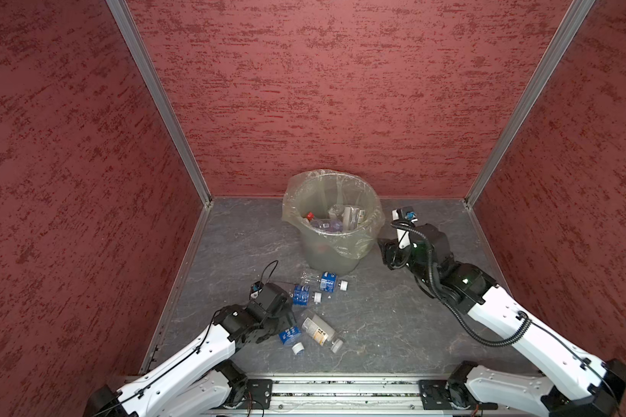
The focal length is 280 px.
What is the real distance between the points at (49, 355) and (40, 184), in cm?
34.7
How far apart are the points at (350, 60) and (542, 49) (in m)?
0.559
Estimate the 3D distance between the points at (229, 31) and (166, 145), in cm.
44.8
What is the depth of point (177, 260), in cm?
105.1
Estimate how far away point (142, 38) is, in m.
0.792
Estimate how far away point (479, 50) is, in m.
0.801
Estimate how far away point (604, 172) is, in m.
0.669
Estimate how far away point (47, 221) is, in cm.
56.0
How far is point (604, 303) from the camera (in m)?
0.672
